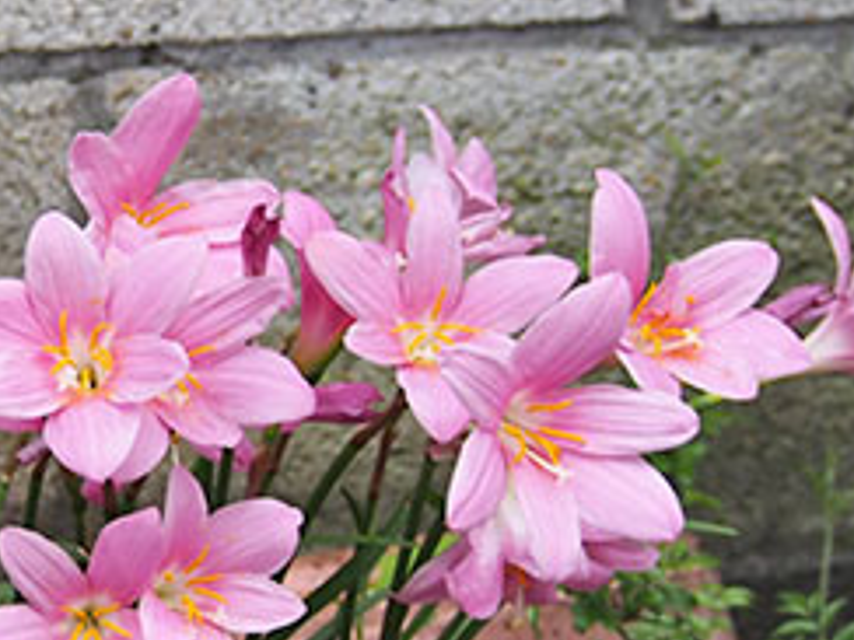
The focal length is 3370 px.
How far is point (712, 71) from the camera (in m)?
1.519
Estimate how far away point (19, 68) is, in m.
1.442
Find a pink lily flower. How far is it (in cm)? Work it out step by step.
Location: (565, 442)
Edges: (554, 578), (572, 292)
Apparent size = sqrt((572 - 554)**2 + (578 - 292)**2) = 287 px
Real size ~ 7.8 cm
Depth = focal length * real size / apparent size = 3370 * 7.8 / 287 = 91.6 cm
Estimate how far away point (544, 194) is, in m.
1.516
